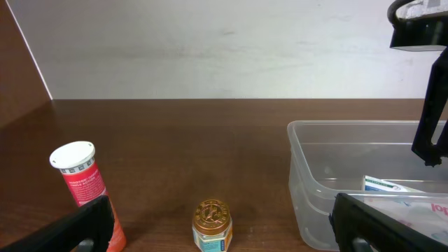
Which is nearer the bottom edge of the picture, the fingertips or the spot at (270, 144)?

the fingertips

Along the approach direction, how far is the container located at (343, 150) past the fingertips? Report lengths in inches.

7.6 in

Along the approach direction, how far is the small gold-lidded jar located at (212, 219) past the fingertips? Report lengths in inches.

3.9 in

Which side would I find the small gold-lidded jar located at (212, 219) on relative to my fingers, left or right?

left

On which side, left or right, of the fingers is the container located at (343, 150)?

right

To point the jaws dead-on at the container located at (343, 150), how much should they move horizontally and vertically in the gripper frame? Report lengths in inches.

6.4 in right; 3.7 in down

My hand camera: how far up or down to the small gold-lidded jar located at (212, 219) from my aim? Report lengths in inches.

4.7 in down

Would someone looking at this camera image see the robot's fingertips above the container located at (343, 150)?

no

